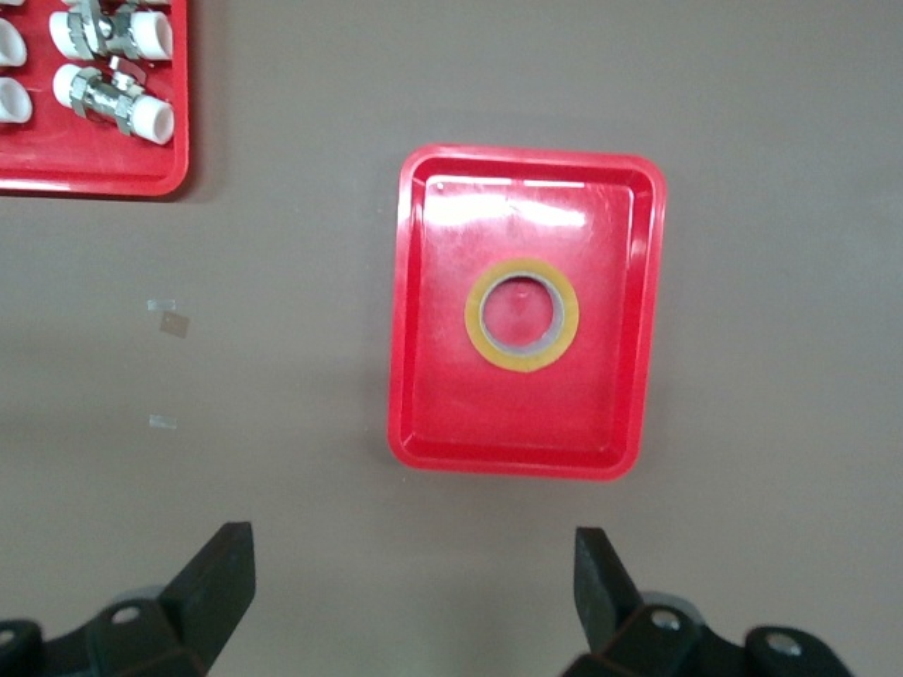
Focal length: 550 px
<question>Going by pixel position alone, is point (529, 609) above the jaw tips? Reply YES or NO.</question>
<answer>NO</answer>
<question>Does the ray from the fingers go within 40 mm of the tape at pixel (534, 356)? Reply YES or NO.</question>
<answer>NO</answer>
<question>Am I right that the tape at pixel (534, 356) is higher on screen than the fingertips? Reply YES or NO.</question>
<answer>YES</answer>
